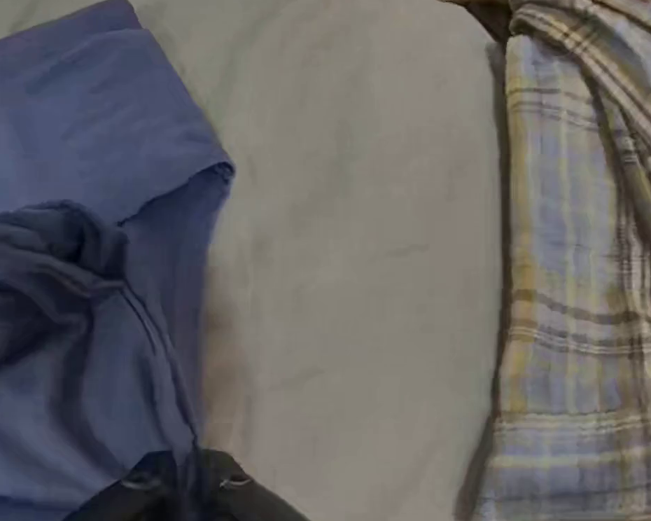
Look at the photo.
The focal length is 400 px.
what depth is point x=197, y=121 at
Reply in plain English.
Close to 19.5 cm.
20 cm — is point x=73, y=367 closer than that to the camera? Write 1 for yes and 0 for no.
1
Point x=340, y=414 further away than point x=141, y=515? Write 1 for yes and 0 for no.
1
closest to cam between point x=410, y=23 and point x=237, y=367? Reply in plain English.
Point x=237, y=367 is the nearer one.
i need the depth for point x=393, y=290
Reply in plain English.
Somewhere near 17.9 cm.
Point x=141, y=515 to point x=410, y=23, how far? Reply in plain English.
Around 32.9 cm.
